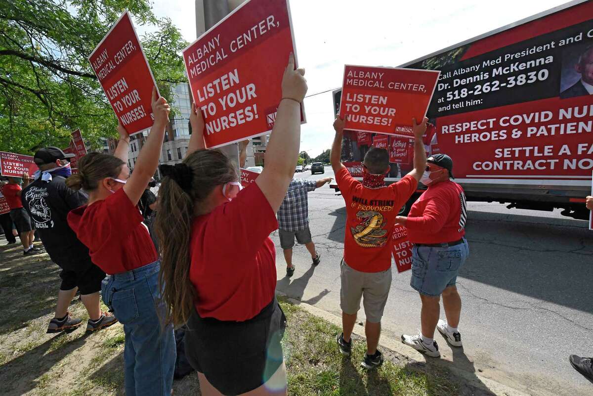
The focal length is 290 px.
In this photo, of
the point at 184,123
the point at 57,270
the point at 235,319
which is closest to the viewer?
the point at 235,319

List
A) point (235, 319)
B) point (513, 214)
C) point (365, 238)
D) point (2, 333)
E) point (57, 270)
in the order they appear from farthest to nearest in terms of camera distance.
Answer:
point (513, 214)
point (57, 270)
point (2, 333)
point (365, 238)
point (235, 319)

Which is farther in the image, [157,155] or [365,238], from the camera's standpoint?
[365,238]

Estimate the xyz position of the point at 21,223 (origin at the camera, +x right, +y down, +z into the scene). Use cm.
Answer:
(-710, 65, 743)

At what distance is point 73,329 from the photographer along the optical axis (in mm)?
3543

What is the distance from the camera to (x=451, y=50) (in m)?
5.94

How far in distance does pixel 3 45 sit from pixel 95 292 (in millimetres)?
5313

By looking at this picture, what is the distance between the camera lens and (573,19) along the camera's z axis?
4.43 metres

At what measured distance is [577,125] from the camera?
4.58 m

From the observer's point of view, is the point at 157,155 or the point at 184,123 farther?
the point at 184,123

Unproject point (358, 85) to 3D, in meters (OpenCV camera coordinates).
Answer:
(0.56, -1.02, 2.63)

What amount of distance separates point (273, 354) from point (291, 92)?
3.76ft

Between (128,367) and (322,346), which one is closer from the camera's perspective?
(128,367)

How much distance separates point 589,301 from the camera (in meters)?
3.51

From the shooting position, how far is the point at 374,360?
2.51 metres

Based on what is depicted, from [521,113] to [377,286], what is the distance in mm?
4863

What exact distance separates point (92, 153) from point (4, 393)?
2.51m

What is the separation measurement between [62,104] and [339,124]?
804 cm

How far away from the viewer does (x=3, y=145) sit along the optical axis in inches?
468

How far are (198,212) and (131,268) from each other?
43.6 inches

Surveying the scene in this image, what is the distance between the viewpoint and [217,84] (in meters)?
1.93

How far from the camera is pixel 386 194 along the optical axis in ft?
7.70

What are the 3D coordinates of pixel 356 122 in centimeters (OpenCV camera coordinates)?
(55, -70, 267)
